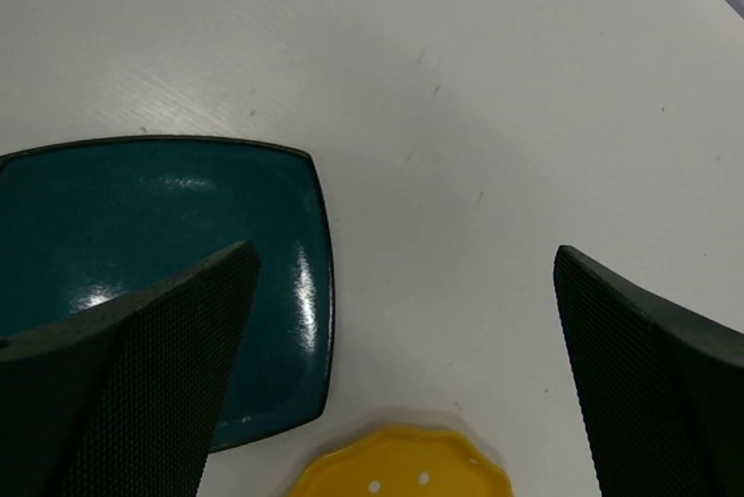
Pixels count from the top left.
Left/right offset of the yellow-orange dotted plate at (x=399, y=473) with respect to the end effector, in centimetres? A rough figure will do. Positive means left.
1

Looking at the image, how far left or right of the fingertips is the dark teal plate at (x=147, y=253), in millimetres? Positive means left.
157

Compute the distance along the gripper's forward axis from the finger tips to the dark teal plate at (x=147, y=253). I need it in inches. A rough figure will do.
3

